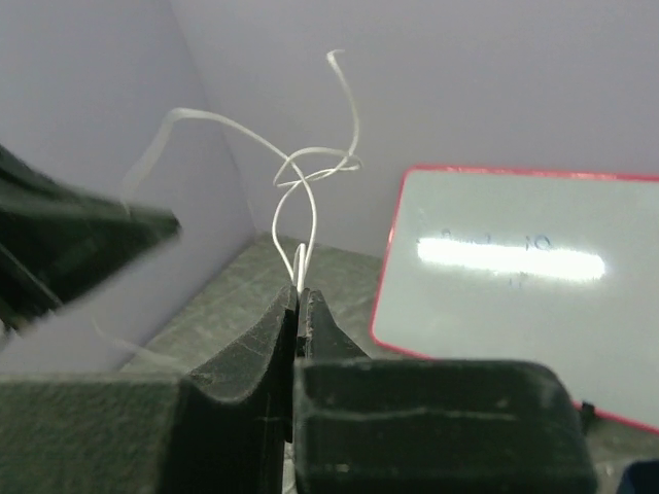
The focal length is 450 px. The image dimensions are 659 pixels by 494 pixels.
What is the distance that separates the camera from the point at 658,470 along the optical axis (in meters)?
0.48

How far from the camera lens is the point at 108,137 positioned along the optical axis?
75.7 centimetres

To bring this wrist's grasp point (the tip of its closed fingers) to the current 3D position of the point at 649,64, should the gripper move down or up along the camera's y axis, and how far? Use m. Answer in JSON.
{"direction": "up", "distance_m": 0.217}

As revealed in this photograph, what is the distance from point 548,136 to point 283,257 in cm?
55.8

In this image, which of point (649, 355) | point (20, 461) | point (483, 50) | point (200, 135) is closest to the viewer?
point (20, 461)

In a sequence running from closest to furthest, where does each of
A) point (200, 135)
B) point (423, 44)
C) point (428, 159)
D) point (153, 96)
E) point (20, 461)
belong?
1. point (20, 461)
2. point (423, 44)
3. point (428, 159)
4. point (153, 96)
5. point (200, 135)

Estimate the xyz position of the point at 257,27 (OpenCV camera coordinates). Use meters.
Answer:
(-0.121, -0.369, 0.741)

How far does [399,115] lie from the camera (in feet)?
2.30

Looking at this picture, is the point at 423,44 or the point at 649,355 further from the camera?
the point at 423,44

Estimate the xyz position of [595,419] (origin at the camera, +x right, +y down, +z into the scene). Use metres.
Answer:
(0.338, 0.219, 0.571)

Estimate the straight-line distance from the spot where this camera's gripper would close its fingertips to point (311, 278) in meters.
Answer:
0.77

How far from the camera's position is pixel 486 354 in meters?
0.63

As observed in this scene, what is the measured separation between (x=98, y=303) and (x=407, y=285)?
54.6 centimetres

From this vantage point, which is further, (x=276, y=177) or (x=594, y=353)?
(x=276, y=177)

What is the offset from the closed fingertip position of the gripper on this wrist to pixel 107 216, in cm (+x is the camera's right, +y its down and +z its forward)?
(-11.7, -3.5, 10.1)

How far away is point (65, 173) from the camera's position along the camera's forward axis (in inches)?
27.83

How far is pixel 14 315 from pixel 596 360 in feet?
1.97

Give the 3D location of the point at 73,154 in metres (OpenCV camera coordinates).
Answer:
(-0.418, -0.151, 0.714)

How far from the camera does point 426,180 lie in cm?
72.5

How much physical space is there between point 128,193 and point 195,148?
0.17 m

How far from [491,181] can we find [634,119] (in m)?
0.19

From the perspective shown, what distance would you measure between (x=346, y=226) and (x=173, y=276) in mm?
372

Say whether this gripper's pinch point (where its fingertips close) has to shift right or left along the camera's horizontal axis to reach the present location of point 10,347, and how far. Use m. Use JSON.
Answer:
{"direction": "left", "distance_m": 0.492}

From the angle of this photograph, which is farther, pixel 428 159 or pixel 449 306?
pixel 428 159

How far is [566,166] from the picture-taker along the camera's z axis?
0.60 metres

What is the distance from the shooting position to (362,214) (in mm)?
873

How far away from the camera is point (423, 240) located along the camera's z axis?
27.99 inches
